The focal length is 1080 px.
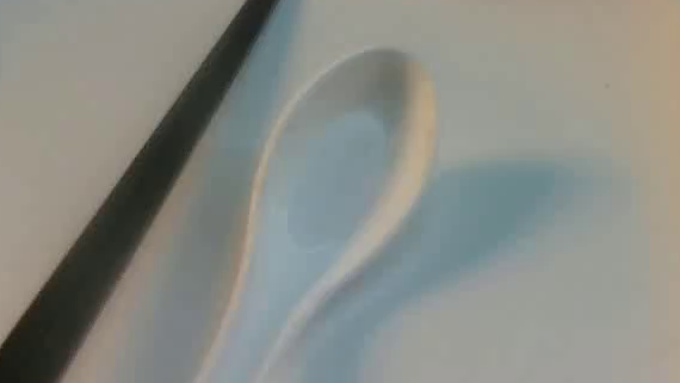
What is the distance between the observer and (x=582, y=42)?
1.108 feet

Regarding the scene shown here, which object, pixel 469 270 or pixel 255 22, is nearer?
pixel 469 270

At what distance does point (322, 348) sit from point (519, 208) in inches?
2.71

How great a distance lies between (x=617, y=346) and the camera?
0.253 m

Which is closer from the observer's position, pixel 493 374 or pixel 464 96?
pixel 493 374

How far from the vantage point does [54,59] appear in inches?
12.43

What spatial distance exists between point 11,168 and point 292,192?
0.070 meters

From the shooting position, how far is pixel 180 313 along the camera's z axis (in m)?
0.256

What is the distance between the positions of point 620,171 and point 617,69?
1.86 inches

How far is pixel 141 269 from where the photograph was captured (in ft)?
0.868

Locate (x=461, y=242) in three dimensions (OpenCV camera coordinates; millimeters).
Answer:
(31, 13, 275)

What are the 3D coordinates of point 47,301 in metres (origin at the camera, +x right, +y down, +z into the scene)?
(-0.065, 0.024, 0.254)

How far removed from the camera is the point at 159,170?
28.6 centimetres

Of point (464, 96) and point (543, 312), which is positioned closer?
point (543, 312)

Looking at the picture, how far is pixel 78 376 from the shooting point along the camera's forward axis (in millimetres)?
243

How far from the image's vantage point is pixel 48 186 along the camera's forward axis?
28.2 cm

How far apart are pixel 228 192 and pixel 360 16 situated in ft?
0.282

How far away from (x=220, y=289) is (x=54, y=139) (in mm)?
67

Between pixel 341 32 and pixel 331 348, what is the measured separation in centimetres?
11.8

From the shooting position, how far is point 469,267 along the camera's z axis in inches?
10.58

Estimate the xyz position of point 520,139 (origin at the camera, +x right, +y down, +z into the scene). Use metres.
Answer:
(0.051, -0.015, 0.303)
